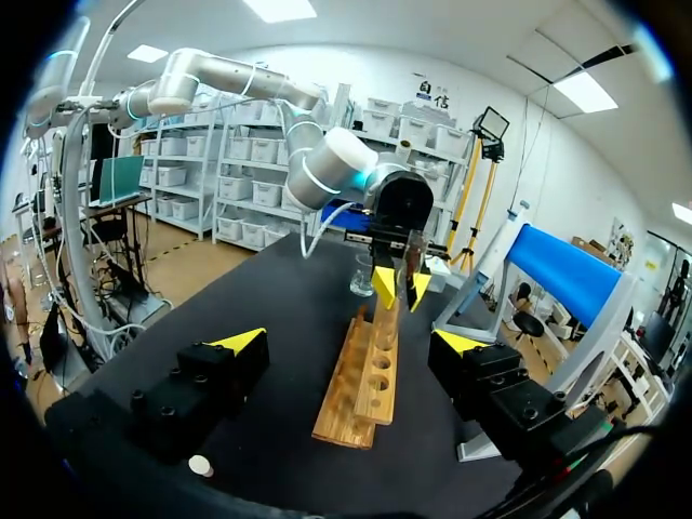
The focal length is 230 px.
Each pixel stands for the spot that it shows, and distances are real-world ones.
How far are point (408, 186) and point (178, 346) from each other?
1.282ft

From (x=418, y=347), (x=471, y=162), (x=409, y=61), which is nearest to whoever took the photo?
(x=418, y=347)

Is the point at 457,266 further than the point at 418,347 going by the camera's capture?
Yes

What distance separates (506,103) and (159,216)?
4.712 meters

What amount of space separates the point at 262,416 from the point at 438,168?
5.910ft

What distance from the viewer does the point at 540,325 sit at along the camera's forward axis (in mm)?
1281

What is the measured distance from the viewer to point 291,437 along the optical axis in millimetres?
186

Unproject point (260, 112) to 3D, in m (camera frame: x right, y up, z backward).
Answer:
(-0.907, 1.405, -1.843)

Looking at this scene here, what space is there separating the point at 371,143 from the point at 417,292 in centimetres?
217.2

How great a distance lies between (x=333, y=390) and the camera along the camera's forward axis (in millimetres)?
250

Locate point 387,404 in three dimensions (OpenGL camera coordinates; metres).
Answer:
(0.034, -0.138, -0.172)

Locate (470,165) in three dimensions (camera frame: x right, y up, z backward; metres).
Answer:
(0.989, 0.718, -1.593)

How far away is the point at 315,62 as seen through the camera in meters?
1.955

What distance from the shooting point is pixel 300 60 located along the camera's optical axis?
6.436ft

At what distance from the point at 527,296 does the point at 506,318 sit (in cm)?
58.8

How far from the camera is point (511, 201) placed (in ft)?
6.850

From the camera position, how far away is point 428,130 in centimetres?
163.7

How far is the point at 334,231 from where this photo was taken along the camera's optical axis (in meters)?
2.289

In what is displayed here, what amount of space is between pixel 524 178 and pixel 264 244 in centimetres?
300.5

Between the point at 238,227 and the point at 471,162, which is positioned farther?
the point at 238,227

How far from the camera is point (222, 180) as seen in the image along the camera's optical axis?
79.23 inches

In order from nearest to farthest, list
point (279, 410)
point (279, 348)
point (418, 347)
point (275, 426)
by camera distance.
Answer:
point (275, 426) < point (279, 410) < point (279, 348) < point (418, 347)
